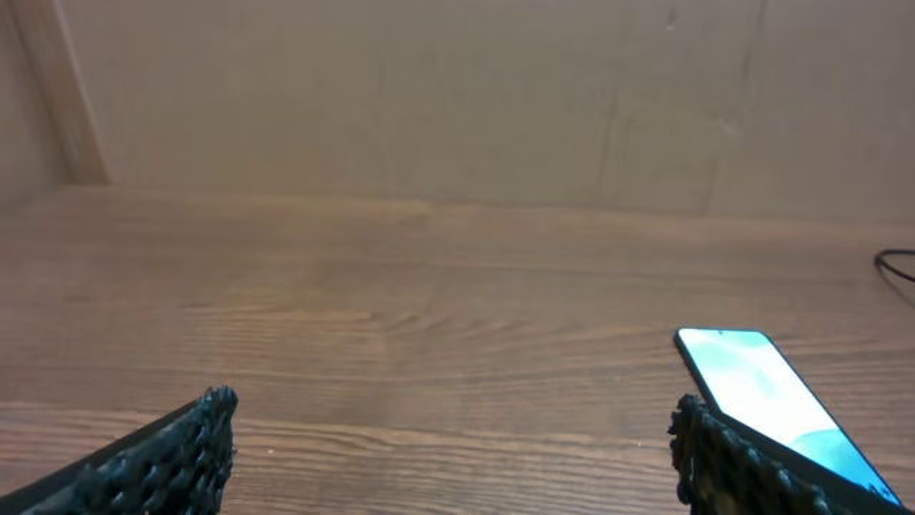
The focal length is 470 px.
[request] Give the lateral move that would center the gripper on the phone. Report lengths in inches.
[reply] right by 8.4
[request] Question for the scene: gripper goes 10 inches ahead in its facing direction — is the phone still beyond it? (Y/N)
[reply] N
